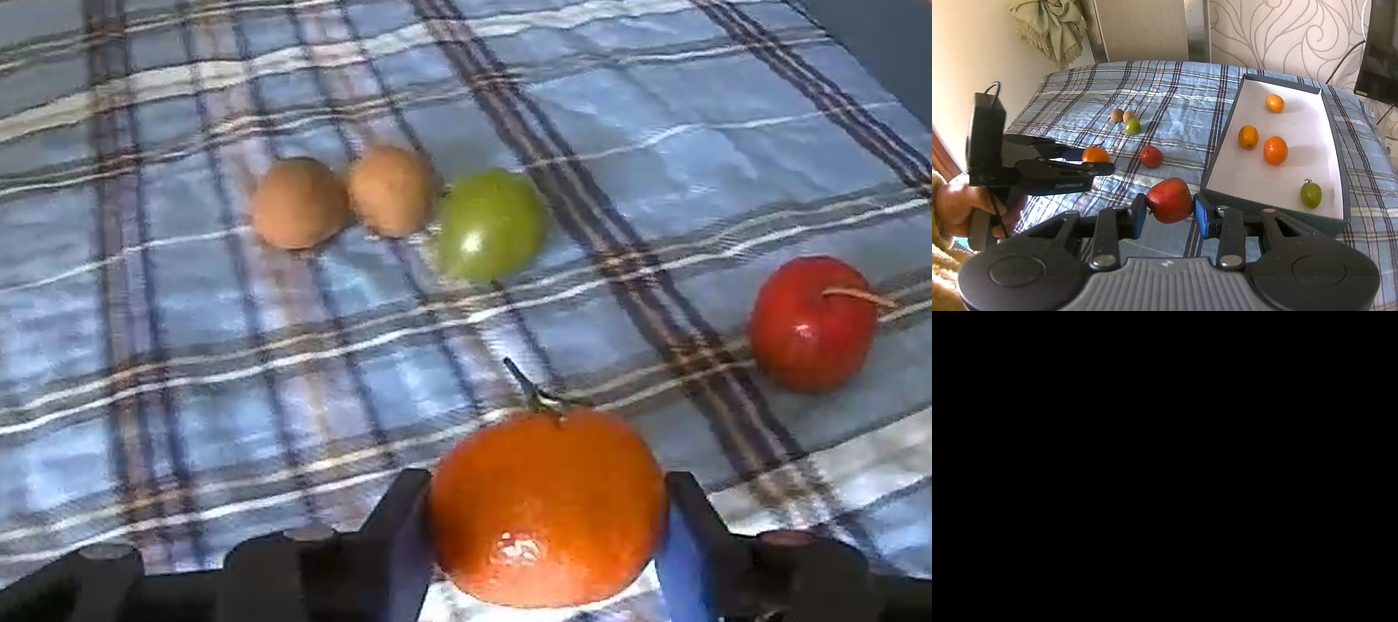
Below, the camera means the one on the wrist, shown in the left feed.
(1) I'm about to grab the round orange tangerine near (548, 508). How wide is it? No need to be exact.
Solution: 3 cm wide.
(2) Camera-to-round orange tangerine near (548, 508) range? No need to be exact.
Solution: Close to 13 cm.
